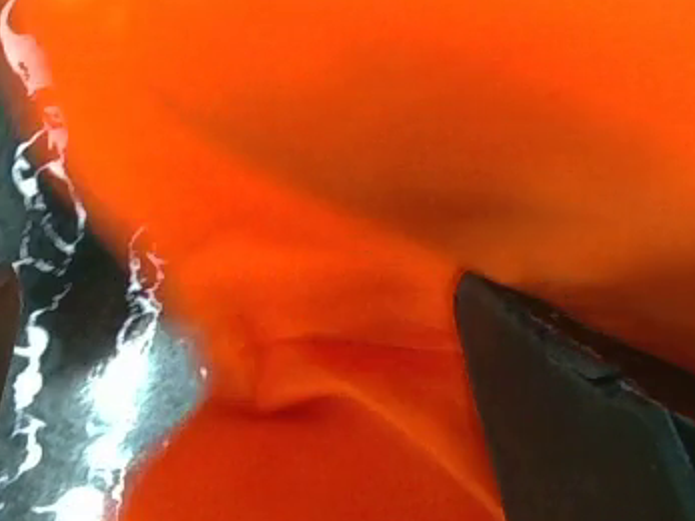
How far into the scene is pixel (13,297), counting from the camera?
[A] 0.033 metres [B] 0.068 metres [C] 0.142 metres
C
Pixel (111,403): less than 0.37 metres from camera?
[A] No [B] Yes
B
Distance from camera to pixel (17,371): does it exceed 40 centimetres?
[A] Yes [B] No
B
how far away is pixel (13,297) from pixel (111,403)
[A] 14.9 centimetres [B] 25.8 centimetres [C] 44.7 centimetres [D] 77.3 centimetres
A
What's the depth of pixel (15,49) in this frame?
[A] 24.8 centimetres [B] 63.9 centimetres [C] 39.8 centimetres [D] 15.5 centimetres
A
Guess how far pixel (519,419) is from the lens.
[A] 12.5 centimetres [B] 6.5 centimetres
A
